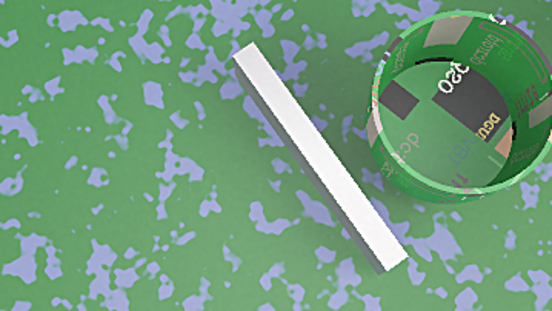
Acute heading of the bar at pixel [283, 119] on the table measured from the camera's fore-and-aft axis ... 38 degrees
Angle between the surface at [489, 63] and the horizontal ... 83 degrees
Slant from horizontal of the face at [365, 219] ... 1 degree
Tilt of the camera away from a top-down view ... 11 degrees
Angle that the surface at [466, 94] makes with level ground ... 0 degrees
